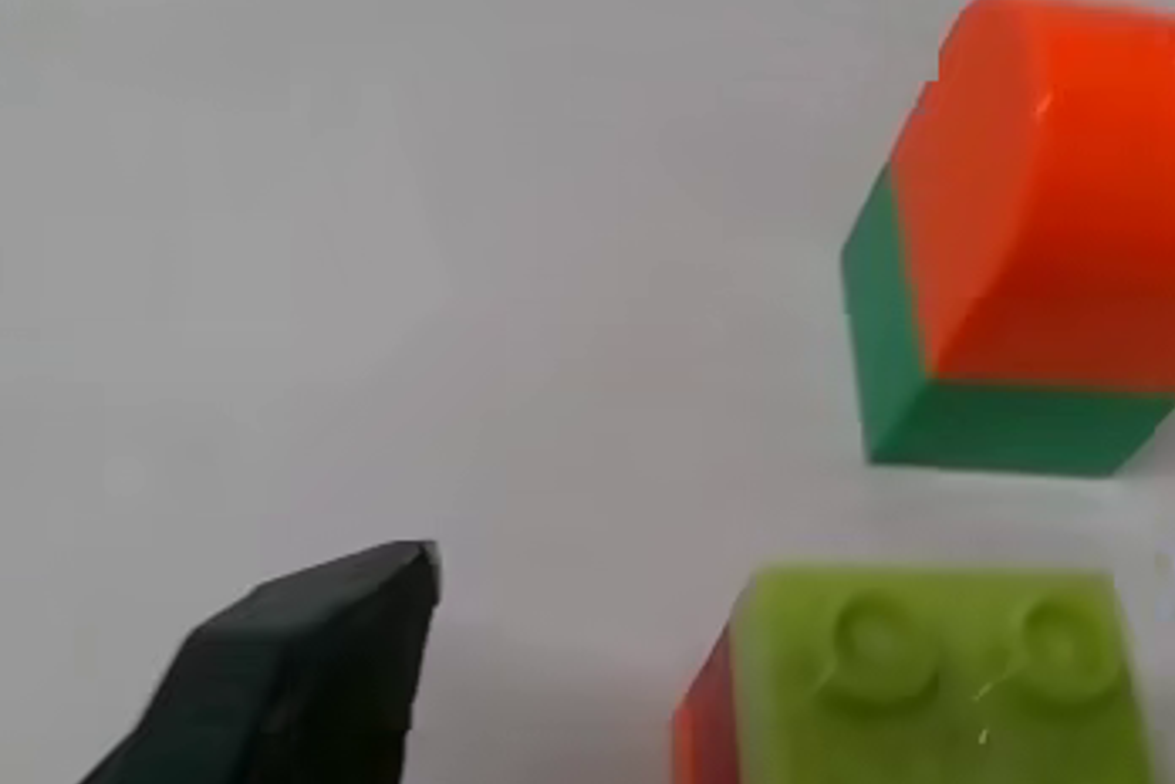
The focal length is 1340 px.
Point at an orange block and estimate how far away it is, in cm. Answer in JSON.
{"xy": [1109, 174], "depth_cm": 12.7}
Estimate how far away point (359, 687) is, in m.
0.082
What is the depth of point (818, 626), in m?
0.111
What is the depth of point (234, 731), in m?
0.068
